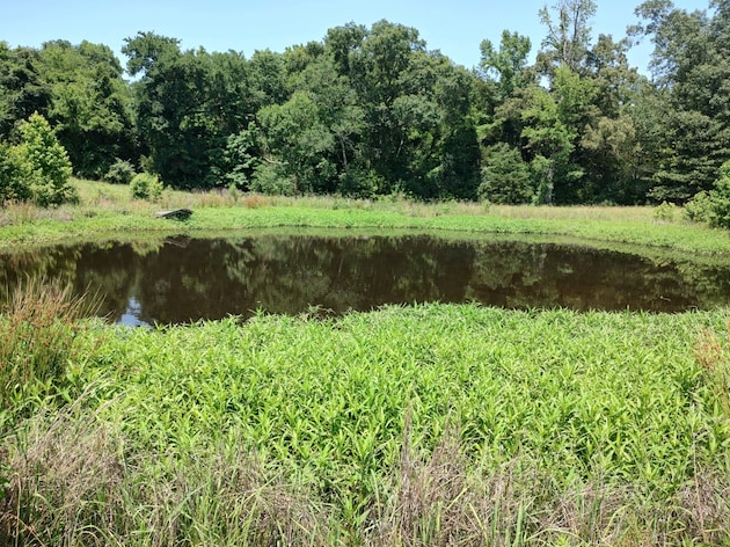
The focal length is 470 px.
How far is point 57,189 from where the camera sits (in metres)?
18.9

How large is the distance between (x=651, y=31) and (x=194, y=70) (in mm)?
33958

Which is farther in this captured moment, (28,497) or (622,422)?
(622,422)

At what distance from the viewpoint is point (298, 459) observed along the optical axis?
325 cm

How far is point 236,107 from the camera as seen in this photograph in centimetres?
3634

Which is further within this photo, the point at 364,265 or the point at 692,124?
the point at 692,124

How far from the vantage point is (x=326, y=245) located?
712 inches

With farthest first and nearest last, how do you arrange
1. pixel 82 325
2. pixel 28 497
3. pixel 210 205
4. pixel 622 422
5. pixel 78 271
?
pixel 210 205
pixel 78 271
pixel 82 325
pixel 622 422
pixel 28 497

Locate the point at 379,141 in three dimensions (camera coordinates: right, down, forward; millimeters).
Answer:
(1099, -9973, 35787)

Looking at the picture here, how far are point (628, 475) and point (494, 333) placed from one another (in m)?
3.44

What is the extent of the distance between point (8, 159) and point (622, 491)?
2015cm

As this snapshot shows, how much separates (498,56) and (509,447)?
36.6 m

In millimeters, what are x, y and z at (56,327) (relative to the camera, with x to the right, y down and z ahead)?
(-2613, 456, 3999)

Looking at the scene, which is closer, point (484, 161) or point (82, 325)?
point (82, 325)

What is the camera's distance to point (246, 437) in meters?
3.33

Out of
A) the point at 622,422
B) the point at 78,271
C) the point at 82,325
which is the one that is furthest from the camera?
the point at 78,271

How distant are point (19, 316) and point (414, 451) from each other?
3277 millimetres

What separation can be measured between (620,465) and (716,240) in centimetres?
1851

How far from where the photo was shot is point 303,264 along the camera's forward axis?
14140mm

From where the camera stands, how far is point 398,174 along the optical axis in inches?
1408

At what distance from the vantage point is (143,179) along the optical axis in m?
23.2

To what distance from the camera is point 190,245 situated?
54.8 feet

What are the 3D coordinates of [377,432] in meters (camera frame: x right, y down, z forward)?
(0.09, 1.15, 3.43)
